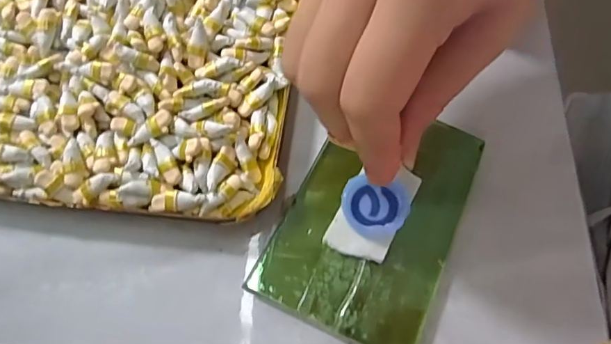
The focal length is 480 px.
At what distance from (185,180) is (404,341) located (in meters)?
0.108

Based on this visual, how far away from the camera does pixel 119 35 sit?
0.699ft

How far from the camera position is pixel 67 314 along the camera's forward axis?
0.193 m

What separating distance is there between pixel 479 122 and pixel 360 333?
108 mm

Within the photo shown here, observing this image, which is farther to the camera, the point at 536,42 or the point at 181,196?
the point at 536,42

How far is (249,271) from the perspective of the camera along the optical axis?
0.196m

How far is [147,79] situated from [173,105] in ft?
0.064

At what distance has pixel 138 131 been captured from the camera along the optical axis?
205mm

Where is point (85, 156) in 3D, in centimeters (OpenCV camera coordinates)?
(-9.6, -0.7, 20.4)

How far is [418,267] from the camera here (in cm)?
19.3

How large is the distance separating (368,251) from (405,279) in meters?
0.018

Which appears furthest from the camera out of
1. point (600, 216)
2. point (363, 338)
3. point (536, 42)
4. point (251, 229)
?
point (600, 216)

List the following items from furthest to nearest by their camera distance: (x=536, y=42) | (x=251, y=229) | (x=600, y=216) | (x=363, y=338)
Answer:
(x=600, y=216) > (x=536, y=42) > (x=251, y=229) > (x=363, y=338)

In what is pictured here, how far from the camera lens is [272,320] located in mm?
190

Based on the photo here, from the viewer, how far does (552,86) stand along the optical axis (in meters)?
0.229

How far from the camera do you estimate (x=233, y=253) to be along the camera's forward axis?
201 millimetres

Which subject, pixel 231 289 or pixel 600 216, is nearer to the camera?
pixel 231 289

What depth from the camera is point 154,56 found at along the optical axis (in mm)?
212

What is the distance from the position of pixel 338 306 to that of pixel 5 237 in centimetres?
14.7

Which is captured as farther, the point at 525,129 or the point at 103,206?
the point at 525,129

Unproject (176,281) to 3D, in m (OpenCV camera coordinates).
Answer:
(-0.053, 0.045, 0.197)

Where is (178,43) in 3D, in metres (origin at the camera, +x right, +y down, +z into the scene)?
(-0.057, -0.058, 0.212)
